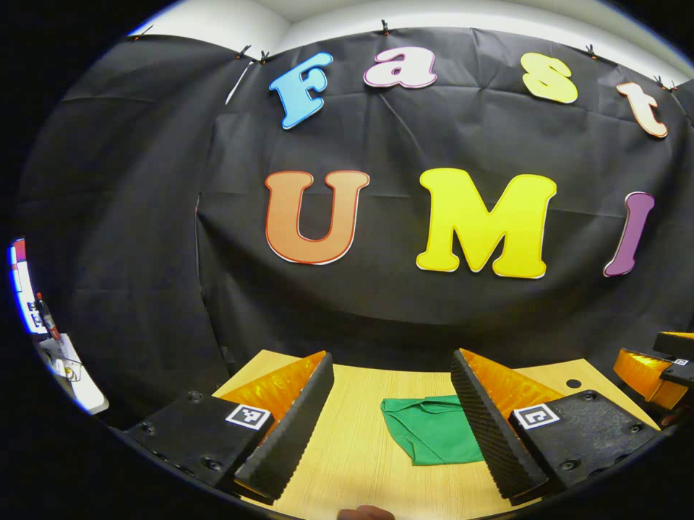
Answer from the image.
Operator: Locate the black cloth wall with one point. Write "None" for anything that's not in the picture.
Robot: [390, 303]
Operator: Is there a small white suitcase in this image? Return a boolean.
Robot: False
